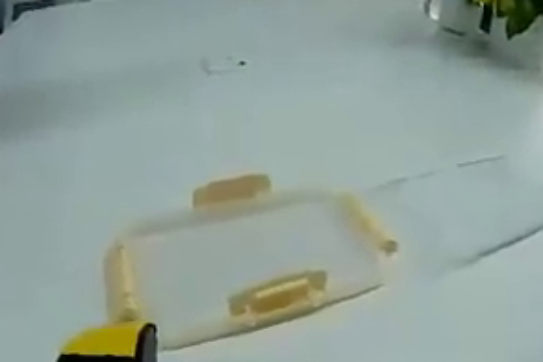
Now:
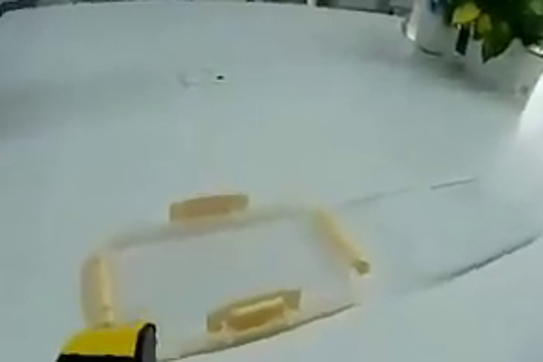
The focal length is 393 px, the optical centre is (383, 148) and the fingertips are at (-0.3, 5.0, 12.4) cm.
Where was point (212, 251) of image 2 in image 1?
[235, 235]
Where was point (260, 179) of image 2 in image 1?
[283, 163]
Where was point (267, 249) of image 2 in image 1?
[292, 232]
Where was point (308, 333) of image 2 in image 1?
[333, 315]
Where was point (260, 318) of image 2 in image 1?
[284, 300]
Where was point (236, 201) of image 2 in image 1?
[261, 183]
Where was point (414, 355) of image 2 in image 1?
[441, 337]
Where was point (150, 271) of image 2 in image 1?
[174, 258]
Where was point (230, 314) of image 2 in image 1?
[253, 297]
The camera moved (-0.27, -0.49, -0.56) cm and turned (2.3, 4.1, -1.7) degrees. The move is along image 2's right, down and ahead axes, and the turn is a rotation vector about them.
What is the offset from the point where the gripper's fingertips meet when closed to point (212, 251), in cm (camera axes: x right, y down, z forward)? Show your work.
In image 1: (235, 235)
Lens distortion: too large to triangulate
Estimated depth ≈ 26.3 cm
Right of the camera ≈ -12.6 cm
Down from the camera ≈ 7.6 cm
Offset = (right, down, depth) - fingertips = (-12.6, 7.6, 26.3) - (-0.3, 5.0, 12.4) = (-12.3, 2.6, 13.9) cm
Between the fingers? no
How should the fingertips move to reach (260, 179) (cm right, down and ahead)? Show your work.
In image 1: (283, 163)
Lens distortion: small
Corrected for the turn = (283, 163) rotated by (-2.3, -4.1, 1.7) degrees = (252, 176)
Disparity in x = 252 - 260 = -8 px, too small to triangulate
Estimated depth ≈ 35.5 cm
Right of the camera ≈ -11.5 cm
Down from the camera ≈ 2.9 cm
Offset = (right, down, depth) - fingertips = (-11.5, 2.9, 35.5) - (-0.3, 5.0, 12.4) = (-11.2, -2.1, 23.1) cm
Between the fingers? no
